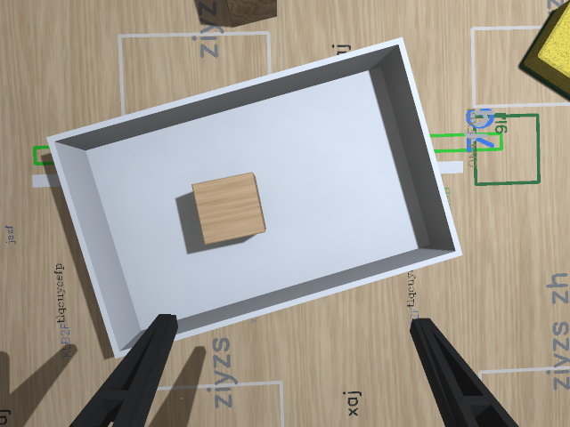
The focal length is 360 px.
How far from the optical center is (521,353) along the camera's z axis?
0.371 metres

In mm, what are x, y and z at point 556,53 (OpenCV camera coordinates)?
(252, -148, 335)

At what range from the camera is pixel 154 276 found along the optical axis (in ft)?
1.160

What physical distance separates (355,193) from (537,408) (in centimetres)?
29.2

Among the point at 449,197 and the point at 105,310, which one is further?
the point at 449,197

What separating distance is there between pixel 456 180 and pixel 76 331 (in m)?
0.407

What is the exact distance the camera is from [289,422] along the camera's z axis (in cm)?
36.5

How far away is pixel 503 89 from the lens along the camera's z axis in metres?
0.363

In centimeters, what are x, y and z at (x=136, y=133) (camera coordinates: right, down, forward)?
(-14.1, -7.6, 34.3)

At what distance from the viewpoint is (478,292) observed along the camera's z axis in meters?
0.368

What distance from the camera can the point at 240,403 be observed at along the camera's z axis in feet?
1.189

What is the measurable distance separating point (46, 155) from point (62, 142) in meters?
0.060

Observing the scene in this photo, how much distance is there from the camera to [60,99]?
34.9cm

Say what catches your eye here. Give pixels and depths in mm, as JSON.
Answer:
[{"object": "cube", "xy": [229, 207], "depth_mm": 302}, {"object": "bin", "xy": [313, 185], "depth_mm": 356}]

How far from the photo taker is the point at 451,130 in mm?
363

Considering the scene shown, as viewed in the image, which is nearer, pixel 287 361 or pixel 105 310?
pixel 105 310

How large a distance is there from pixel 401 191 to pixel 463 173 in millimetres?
67

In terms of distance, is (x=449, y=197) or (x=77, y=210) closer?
(x=77, y=210)
